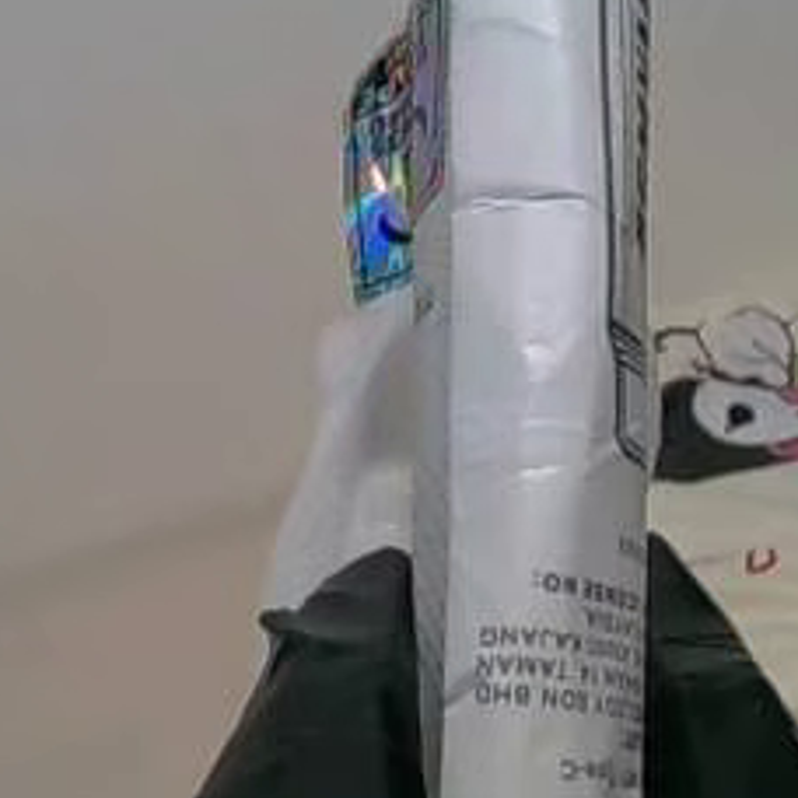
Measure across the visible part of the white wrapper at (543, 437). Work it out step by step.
True size ≈ 1.3 cm
Edges: (421, 437), (649, 437)
Size in the image = 649 − 421 = 228 px
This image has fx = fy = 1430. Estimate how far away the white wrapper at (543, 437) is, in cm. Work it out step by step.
Distance = focal length × true size ÷ size in the image = 1430 × 1.3 ÷ 228 = 8.2 cm
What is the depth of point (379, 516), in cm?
12.1
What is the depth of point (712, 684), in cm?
7.8
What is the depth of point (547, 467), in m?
0.07
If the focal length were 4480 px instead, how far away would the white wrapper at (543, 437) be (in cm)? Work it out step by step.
Distance = focal length × true size ÷ size in the image = 4480 × 1.3 ÷ 228 = 25.5 cm
